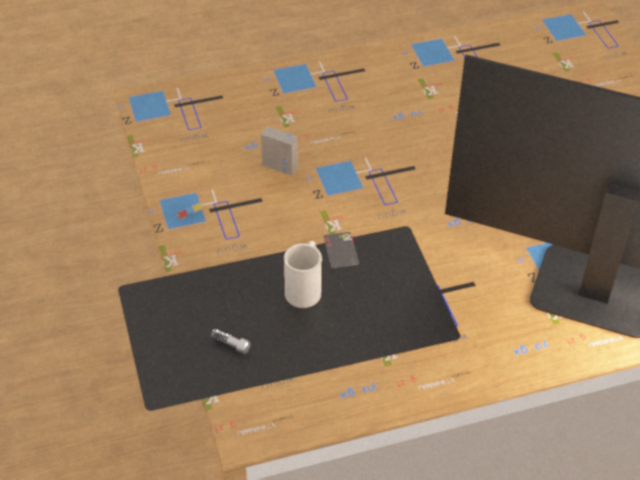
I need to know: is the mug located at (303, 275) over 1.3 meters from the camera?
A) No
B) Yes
B)
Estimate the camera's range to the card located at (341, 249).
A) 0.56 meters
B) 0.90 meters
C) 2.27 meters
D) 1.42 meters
C)
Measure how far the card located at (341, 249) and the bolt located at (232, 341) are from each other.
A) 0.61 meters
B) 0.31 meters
B)
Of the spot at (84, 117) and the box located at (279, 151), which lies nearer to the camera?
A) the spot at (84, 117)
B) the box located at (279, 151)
B)
